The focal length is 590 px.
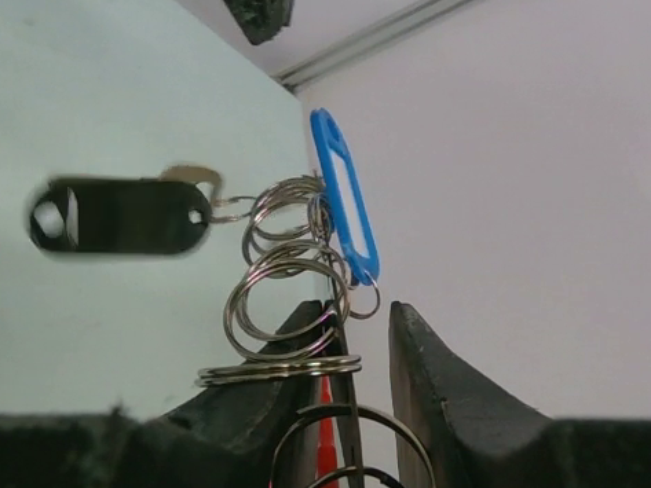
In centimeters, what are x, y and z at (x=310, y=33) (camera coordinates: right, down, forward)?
(-2.2, -32.5, 91.4)

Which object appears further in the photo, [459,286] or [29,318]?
[459,286]

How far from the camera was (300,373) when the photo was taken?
97 millimetres

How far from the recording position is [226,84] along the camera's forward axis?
790 mm

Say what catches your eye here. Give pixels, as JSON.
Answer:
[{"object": "blurred black tag", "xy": [114, 217]}]

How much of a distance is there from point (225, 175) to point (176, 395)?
0.924 feet

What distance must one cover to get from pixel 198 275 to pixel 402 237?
302 millimetres

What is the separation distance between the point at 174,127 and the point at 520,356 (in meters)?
0.477

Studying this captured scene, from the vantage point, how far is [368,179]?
2.830 ft

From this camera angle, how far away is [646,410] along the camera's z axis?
60.1 centimetres

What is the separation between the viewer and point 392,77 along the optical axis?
0.887 m

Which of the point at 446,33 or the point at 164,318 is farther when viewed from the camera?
the point at 446,33

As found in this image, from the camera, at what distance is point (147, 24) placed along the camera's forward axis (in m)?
0.685

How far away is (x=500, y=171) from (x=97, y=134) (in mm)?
482

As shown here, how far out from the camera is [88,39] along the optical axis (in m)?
0.597

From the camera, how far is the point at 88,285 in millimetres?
506

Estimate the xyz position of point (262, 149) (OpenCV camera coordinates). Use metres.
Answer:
(-0.085, -0.130, 0.815)

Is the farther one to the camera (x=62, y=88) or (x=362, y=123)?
(x=362, y=123)
